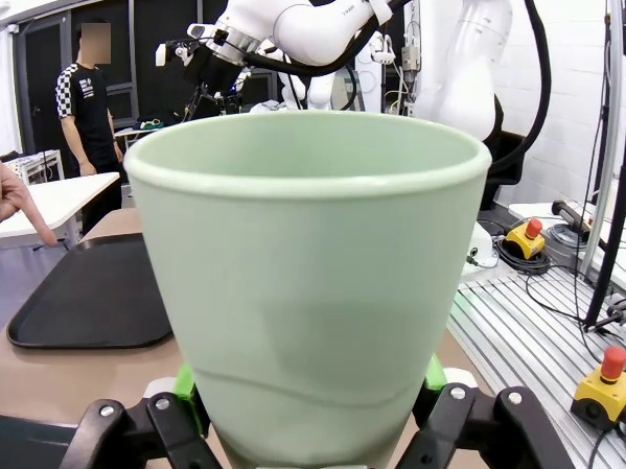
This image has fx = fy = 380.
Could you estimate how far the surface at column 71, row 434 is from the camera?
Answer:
About 9.9 inches.
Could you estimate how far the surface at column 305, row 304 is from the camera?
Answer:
About 2.5 inches.
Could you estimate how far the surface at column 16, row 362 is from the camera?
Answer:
About 13.3 inches.
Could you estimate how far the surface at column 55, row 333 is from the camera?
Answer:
About 15.6 inches.
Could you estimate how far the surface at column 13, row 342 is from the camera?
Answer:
About 14.1 inches.
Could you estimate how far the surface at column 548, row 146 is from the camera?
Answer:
About 104.4 inches.
